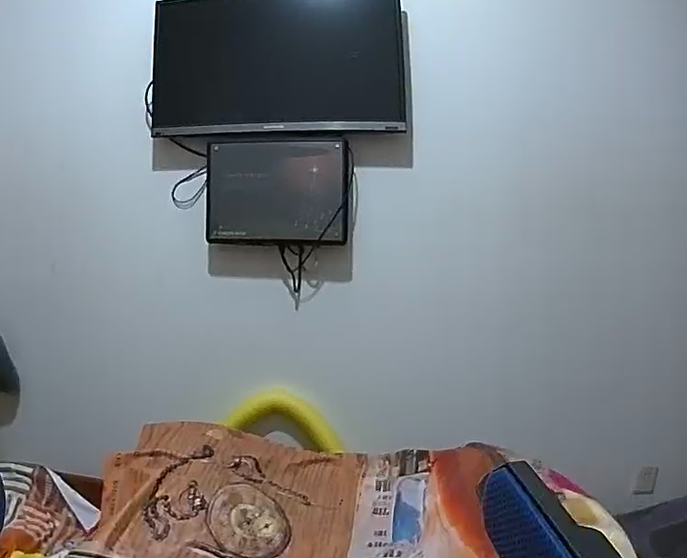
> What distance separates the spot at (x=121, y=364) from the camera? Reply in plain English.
Around 1.68 m.
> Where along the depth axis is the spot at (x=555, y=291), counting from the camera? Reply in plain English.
1.60 m or so.
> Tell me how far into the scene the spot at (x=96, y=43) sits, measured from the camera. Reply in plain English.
Estimated at 1.62 m.
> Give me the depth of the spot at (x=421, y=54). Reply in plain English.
I'd estimate 1.58 m.
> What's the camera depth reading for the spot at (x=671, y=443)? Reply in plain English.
Roughly 1.61 m from the viewpoint.
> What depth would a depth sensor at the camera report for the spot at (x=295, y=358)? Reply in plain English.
It's roughly 1.65 m from the lens.
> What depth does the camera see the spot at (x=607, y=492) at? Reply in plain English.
Roughly 1.63 m.
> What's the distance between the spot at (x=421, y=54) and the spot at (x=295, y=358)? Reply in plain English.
Approximately 0.97 m.
